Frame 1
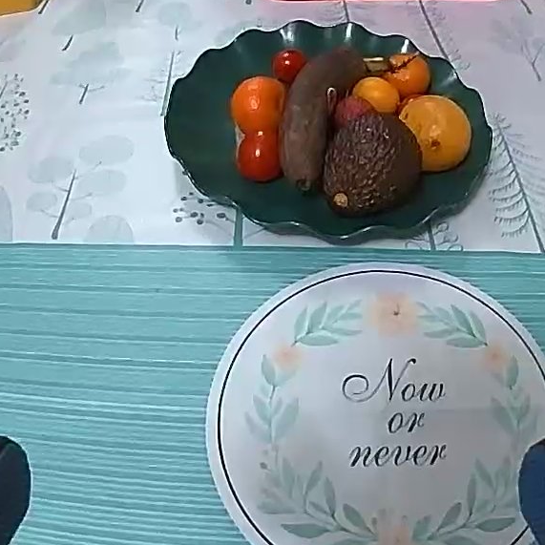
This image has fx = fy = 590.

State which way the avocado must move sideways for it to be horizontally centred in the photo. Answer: left
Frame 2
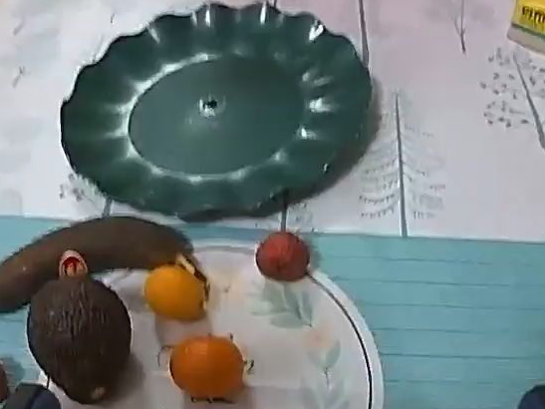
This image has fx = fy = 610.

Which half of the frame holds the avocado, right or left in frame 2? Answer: left
